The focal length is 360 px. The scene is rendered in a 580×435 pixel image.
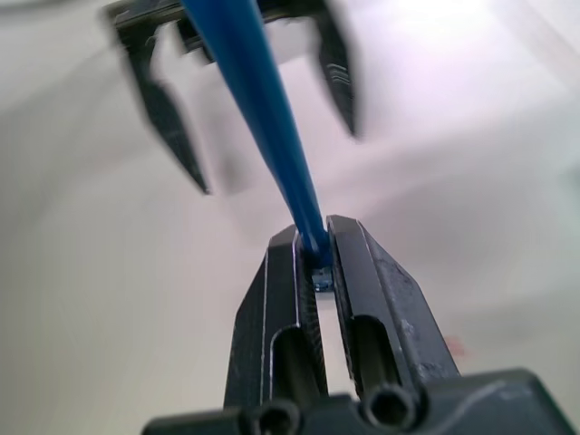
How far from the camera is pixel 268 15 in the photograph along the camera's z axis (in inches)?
7.22

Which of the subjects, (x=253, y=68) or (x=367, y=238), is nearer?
(x=253, y=68)

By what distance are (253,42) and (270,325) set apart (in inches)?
1.85

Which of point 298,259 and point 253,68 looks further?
point 298,259

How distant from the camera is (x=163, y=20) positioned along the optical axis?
162mm

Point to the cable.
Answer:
[264,117]

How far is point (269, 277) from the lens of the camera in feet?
0.248

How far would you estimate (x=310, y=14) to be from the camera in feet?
0.586

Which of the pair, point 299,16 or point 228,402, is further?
point 299,16

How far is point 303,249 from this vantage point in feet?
0.279

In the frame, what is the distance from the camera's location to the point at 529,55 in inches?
9.01

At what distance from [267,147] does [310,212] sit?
0.056ft

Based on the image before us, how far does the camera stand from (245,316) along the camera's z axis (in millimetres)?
69

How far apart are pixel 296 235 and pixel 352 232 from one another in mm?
14

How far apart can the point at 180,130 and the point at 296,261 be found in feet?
0.398

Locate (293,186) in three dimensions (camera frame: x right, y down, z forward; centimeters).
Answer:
(0.1, -0.6, 6.6)

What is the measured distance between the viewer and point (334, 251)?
0.079 m

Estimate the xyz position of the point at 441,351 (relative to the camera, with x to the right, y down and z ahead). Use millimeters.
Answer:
(26, 22, 60)
